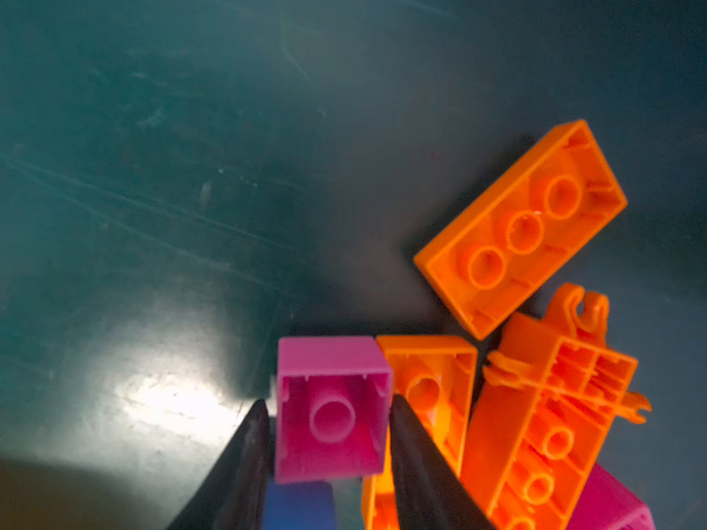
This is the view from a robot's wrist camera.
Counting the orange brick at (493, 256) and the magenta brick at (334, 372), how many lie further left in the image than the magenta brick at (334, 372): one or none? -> none
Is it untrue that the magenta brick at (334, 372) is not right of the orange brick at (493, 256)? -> no
